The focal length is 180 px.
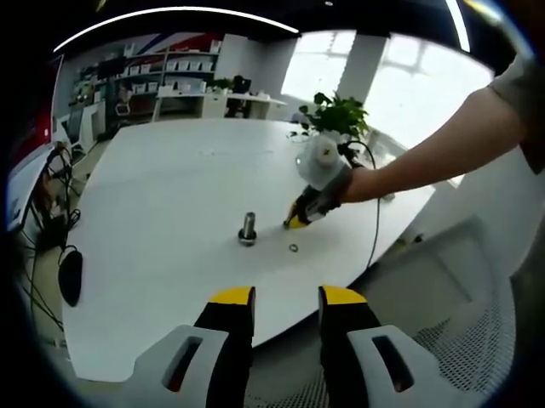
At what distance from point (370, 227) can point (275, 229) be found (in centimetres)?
29.6

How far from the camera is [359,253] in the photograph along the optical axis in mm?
400

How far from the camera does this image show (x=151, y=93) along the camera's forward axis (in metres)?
2.984

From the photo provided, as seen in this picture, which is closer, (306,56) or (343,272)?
(343,272)

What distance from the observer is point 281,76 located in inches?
152.42

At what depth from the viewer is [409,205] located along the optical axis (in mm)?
746

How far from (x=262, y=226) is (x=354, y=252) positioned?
0.740ft

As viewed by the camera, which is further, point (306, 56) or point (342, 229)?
point (306, 56)

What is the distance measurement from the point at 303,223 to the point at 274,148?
546mm

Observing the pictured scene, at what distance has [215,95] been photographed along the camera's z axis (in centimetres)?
237.9

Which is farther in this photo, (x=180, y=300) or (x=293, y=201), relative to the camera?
(x=293, y=201)

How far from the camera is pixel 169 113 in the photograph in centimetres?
337.9

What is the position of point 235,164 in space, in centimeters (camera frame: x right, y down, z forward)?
(-16.3, -14.6, 58.4)

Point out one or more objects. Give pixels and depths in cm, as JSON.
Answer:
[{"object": "table", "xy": [170, 212], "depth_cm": 34.4}]

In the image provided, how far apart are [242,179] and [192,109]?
4621mm

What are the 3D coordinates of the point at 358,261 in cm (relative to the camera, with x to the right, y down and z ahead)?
(17.4, 12.4, 37.8)

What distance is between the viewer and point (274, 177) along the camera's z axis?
0.579m

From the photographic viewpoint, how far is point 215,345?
0.166 feet
